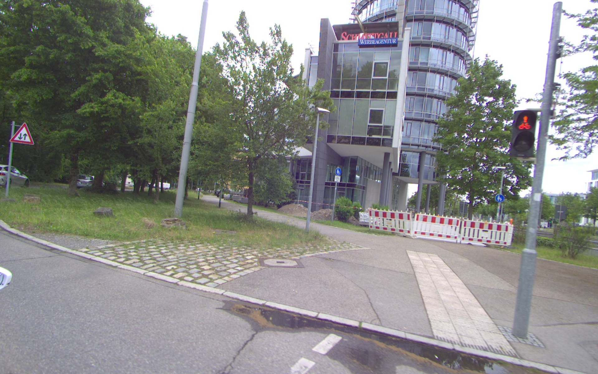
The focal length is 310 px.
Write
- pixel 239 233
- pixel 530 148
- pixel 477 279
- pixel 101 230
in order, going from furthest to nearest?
pixel 239 233 > pixel 101 230 > pixel 477 279 > pixel 530 148

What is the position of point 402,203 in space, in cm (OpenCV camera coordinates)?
(1849, 139, 5583)

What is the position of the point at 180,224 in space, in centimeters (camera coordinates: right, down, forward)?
(-324, 75, 834)

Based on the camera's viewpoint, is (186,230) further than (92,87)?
No

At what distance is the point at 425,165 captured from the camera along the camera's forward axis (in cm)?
4577

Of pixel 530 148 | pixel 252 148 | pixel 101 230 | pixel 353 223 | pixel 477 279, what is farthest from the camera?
pixel 353 223

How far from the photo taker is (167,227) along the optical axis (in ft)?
25.7

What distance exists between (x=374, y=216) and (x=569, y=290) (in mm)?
8504

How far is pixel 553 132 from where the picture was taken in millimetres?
3892

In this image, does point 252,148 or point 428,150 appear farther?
point 428,150

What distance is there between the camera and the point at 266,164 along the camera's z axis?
1160 cm

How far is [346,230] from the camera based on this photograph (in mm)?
14071

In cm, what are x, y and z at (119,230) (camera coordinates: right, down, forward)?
(-440, 82, 746)

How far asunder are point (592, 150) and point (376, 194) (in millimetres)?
29158

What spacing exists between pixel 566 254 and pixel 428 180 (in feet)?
125

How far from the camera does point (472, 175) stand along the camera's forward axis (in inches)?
793

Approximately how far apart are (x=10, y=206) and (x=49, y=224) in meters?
2.83

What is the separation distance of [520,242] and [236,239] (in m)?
15.3

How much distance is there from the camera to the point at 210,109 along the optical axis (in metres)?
9.73

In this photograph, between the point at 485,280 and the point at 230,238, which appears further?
the point at 230,238

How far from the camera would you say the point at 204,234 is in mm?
7840

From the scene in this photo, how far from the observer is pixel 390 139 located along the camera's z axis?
2485 cm

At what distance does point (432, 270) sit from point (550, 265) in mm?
5569
